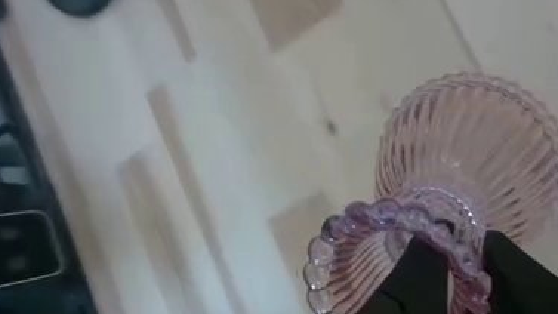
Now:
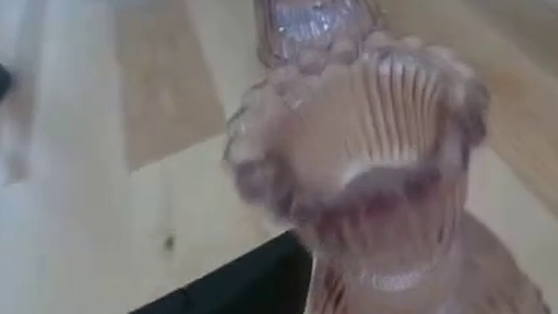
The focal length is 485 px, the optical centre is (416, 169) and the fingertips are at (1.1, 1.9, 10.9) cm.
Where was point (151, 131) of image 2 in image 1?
out of view
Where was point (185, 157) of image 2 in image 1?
[316, 39]
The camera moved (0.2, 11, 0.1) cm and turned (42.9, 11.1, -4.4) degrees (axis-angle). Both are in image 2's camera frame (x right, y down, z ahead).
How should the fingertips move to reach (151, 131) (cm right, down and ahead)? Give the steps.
Same point in image 1: out of view, so can't triangulate
Depth by eye ≈ 22.0 cm
Right of the camera = (x − centre x) × depth / focal length = (151 − 416) × 22.0 / 485 = -12.0 cm
Down from the camera = (y − centre y) × depth / focal length = (131 − 169) × 22.0 / 485 = -1.7 cm
From the fingertips = (right, down, depth) − fingertips = (-12.0, -1.7, 22.0) − (1.1, 1.9, 10.9) = (-13.1, -3.6, 11.1) cm
Between the fingers? no
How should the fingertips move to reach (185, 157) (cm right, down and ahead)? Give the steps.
Same point in image 1: (316, 39)
Lens distortion: small
Without the rotation = (316, 39) rotated by (-42.9, -11.1, 4.4) degrees = (190, 417)
Disparity in y = 417 − 157 = 260 px
Pixels from centre = 417 − 169 = 248 px
Depth = (focal length × move down − pixels from centre × move ahead) / disparity = (485 × 11 − 248 × 0.1) / 260 = (5335 − 24.8) / 260 = 5310.2 / 260 = 20.4 cm
Right of the camera = (x − centre x) × depth / focal length = (185 − 416) × 20.4 / 485 = -9.7 cm
Down from the camera = (y − centre y) × depth / focal length = (157 − 169) × 20.4 / 485 = -0.5 cm
From the fingertips = (right, down, depth) − fingertips = (-9.7, -0.5, 20.4) − (1.1, 1.9, 10.9) = (-10.8, -2.4, 9.5) cm
Between the fingers? no
